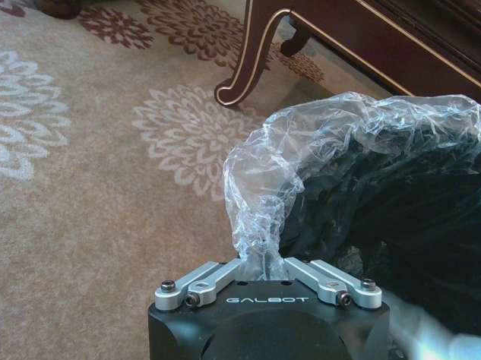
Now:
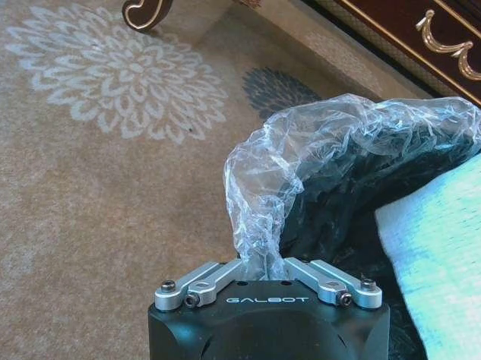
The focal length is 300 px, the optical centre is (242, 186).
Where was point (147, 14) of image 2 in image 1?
[234, 94]
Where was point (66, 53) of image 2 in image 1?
[172, 127]
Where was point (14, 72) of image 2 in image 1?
[137, 143]
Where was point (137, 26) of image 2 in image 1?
[225, 103]
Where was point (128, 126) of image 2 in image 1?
[216, 191]
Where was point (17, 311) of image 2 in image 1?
[135, 344]
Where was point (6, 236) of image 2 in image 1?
[128, 280]
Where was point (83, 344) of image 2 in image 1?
out of view
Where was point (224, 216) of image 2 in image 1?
hidden
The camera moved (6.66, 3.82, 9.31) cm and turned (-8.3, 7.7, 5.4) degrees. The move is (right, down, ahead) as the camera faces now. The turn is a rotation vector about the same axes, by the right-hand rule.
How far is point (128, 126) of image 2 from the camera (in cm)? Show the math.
Same point in image 1: (216, 191)
Lens distortion: small
Corrected for the turn = (216, 191) rotated by (8.3, -7.7, -5.4) degrees = (173, 151)
Parallax in x = 173 - 128 = 45 px
Pixels from centre = 173 - 242 = -69 px
Depth = (focal length * move right - pixels from centre * move ahead) / parallax = (300 * 6.66 - (-69) * 9.31) / 45 = (1998 - (-642.39)) / 45 = 2640.39 / 45 = 58.7 cm
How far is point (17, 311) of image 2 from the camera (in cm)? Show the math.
Same point in image 1: (135, 344)
Lens distortion: small
Corrected for the turn = (135, 344) rotated by (8.3, -7.7, -5.4) degrees = (110, 310)
Parallax in x = 110 - 17 = 93 px
Pixels from centre = 110 - 242 = -132 px
Depth = (focal length * move right - pixels from centre * move ahead) / parallax = (300 * 6.66 - (-132) * 9.31) / 93 = (1998 - (-1228.92)) / 93 = 3226.92 / 93 = 34.7 cm
